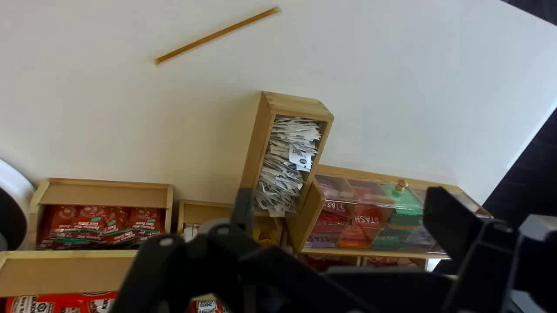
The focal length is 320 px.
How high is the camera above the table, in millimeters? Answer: 416 mm
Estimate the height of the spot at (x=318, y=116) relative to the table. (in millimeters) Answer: 57 mm
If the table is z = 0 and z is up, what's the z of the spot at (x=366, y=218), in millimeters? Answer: 76 mm
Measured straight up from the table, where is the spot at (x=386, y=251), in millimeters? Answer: 82 mm
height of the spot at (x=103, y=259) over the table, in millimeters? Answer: 144 mm
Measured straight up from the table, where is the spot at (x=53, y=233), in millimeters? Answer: 84 mm
